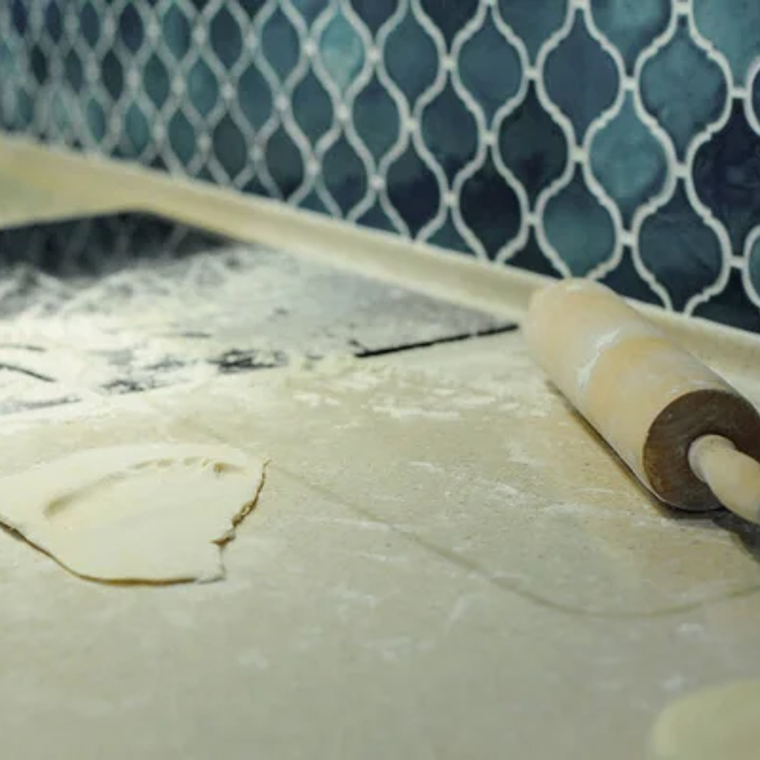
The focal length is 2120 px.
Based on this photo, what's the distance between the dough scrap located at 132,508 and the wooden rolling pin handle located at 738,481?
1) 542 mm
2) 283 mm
2) 283 mm
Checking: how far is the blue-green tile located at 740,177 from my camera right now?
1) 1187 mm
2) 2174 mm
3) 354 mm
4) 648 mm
1) 1187 mm
